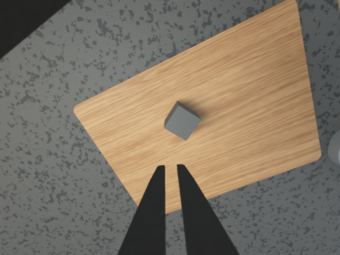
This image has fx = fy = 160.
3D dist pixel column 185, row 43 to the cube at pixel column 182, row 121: 11.5 centimeters.
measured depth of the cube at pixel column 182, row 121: 23.6 centimeters.
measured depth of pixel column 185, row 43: 24.0 centimeters.
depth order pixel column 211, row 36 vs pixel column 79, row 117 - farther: Pixel column 79, row 117.
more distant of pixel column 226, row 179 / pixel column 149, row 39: Pixel column 226, row 179.
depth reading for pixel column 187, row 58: 24.5 centimeters.
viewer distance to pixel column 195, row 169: 31.2 centimeters.
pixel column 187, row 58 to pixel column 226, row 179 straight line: 23.7 centimeters.
